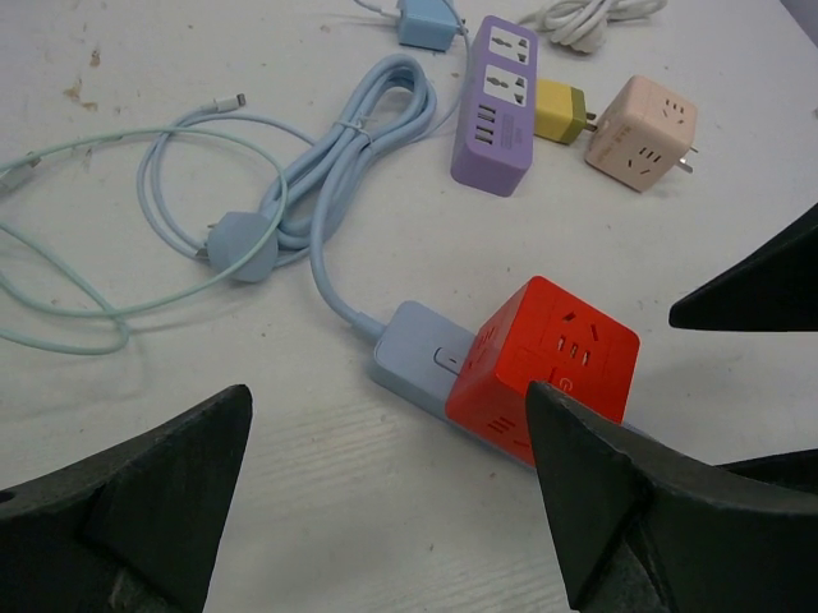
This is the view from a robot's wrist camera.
What depth would a depth sensor at the camera report for the purple power strip seen at (497,123) (centimetres)? Digits only. 34.7
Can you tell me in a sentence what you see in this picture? Black gripper fingers are over a whitish table with a red cube adapter by a pale blue power strip, and a purple power strip, yellow and pink adapters, and several cables further back.
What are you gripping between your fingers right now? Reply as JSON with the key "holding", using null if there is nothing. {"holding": null}
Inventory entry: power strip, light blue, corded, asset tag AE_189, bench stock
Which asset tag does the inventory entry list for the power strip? Asset tag AE_189
open gripper how much for the pink cube adapter seen at (643,130) (centimetres)? Digits only. 6.8
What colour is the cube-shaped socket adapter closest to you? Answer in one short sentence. The closest cube-shaped adapter is red.
